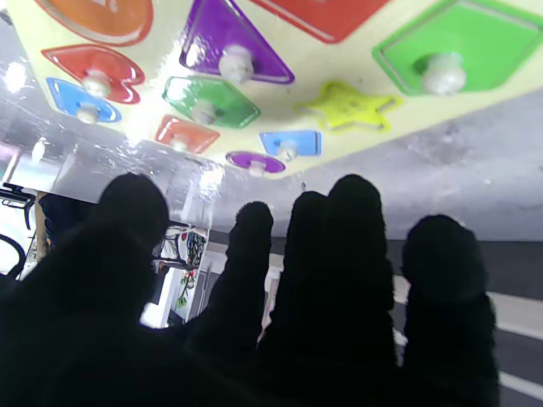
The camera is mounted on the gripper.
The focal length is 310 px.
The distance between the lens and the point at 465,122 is 6.0 inches.
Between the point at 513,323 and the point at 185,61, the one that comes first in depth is the point at 185,61.
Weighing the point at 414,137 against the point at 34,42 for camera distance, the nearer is the point at 34,42.
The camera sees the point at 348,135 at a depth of 7.0 inches.
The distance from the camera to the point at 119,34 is 4.8 inches.
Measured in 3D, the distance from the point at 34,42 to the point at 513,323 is 20.0 inches.
